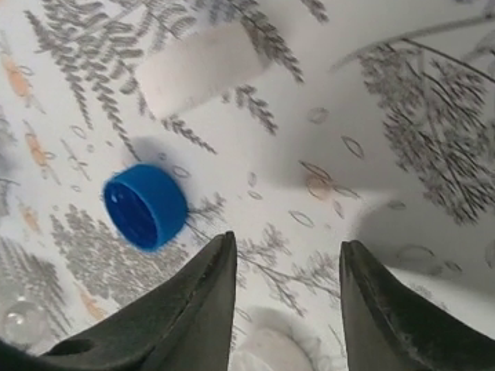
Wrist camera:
If a finger tracing straight across the picture must touch the blue cap seen at (145,207) before the white cap seen at (275,370), does it start from the left or right?

left

If a divider is placed between the white cap seen at (275,370) and the blue cap seen at (145,207), on which side of it in the image does the blue cap seen at (145,207) end up, right or left?

left

If this photo were turned upside down, which would then appear higher in it: the white cap seen at (275,370) or the blue cap seen at (145,207)?

the white cap

